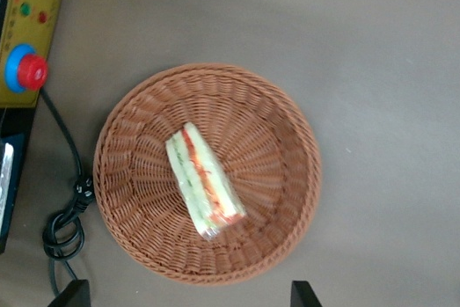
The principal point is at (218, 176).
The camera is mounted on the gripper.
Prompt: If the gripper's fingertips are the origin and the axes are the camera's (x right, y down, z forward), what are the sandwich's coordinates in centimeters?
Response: (-0.5, -4.4, 23.3)

